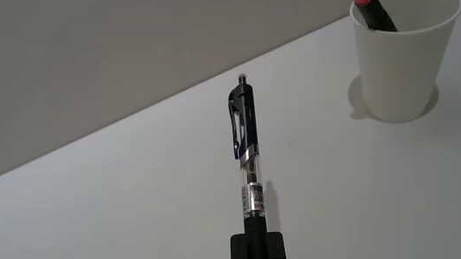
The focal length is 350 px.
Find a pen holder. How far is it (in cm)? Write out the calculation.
Location: (400, 62)
Endpoints: (355, 32), (440, 61)
Size in pixels = √((440 - 355)² + (61 - 32)²) = 90 px
Physical size ≈ 7.5 cm
Distance = focal length × physical size / size in pixels = 350 × 7.5 / 90 = 29.2 cm
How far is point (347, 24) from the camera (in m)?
0.476
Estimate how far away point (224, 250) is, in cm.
29.1
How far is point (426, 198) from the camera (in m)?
0.290
